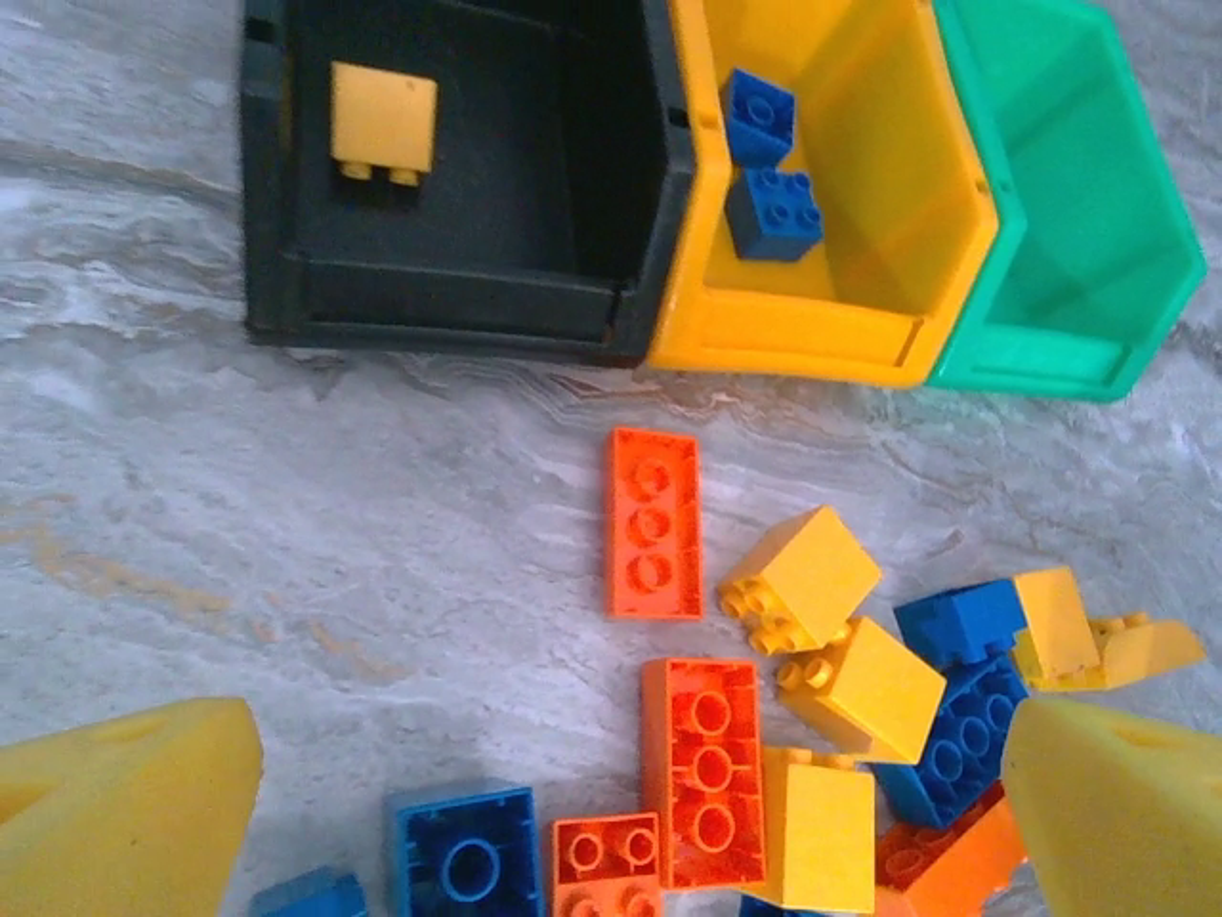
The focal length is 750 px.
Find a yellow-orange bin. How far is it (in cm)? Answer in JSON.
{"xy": [863, 310], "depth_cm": 27.2}
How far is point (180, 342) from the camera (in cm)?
22.3
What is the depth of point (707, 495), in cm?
27.7
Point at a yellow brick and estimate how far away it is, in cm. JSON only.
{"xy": [863, 688], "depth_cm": 24.0}
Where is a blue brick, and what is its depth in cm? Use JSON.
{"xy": [774, 218], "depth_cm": 29.8}
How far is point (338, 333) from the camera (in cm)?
21.2
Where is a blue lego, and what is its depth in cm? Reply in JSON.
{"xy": [461, 839], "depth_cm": 17.6}
